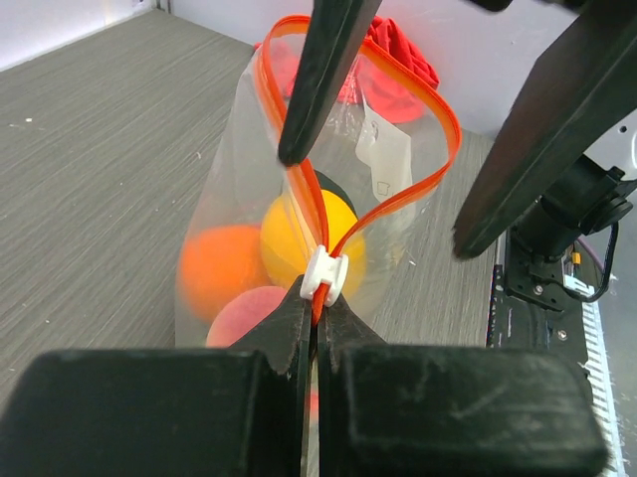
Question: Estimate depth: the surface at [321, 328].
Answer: about 9.4 centimetres

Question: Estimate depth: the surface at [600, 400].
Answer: about 38.4 centimetres

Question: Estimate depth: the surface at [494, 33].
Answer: about 63.7 centimetres

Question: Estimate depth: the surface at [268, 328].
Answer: about 9.3 centimetres

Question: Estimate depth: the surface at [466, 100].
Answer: about 72.6 centimetres

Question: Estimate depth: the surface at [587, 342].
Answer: about 42.7 centimetres

